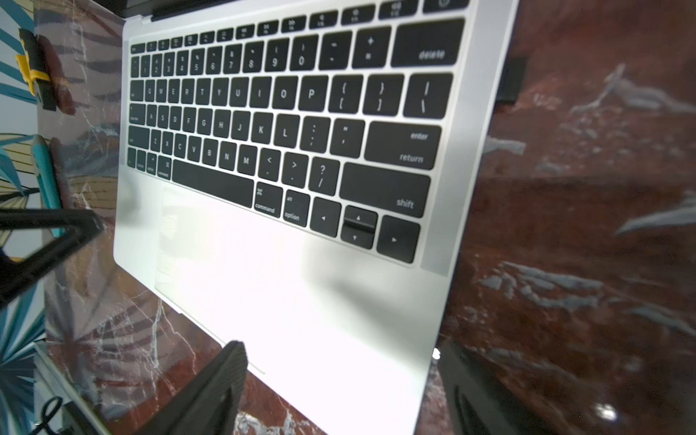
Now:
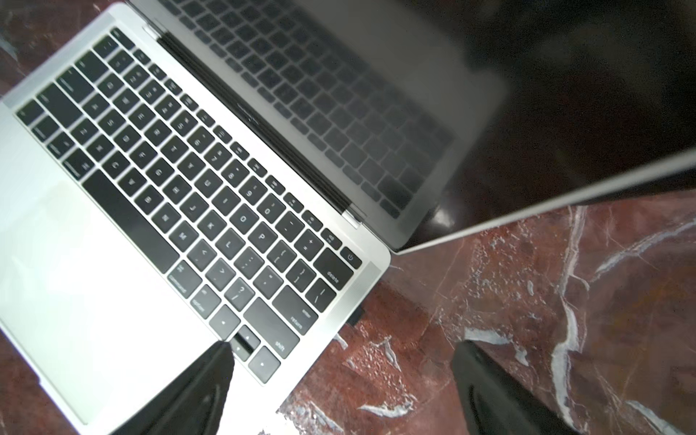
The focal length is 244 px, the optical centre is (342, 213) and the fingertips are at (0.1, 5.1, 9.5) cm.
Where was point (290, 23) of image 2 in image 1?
out of view
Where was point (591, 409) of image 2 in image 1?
out of view
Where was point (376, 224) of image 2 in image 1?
out of view
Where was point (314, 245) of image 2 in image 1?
[378, 40]
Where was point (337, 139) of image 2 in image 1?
out of view
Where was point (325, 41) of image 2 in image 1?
out of view
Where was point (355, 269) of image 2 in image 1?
[463, 11]
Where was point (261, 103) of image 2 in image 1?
out of view
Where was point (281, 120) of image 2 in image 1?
out of view
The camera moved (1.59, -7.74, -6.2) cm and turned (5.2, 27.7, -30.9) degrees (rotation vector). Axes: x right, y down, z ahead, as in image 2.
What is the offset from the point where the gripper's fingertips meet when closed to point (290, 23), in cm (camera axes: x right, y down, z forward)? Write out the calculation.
In image 1: out of view, so can't triangulate
Depth ≈ 9.8 cm
Right of the camera ≈ -2.0 cm
Down from the camera ≈ -7.1 cm
Offset = (right, down, depth) − fingertips = (-2.0, -7.1, 9.8) − (0.1, 5.1, 9.5) = (-2.1, -12.2, 0.3) cm
Between the fingers? no
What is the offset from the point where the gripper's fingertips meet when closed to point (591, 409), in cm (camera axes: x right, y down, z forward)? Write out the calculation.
In image 1: out of view, so can't triangulate
Depth ≈ 17.2 cm
Right of the camera ≈ 17.6 cm
Down from the camera ≈ 12.9 cm
Offset = (right, down, depth) − fingertips = (17.6, 12.9, 17.2) − (0.1, 5.1, 9.5) = (17.5, 7.8, 7.7) cm
Between the fingers? no
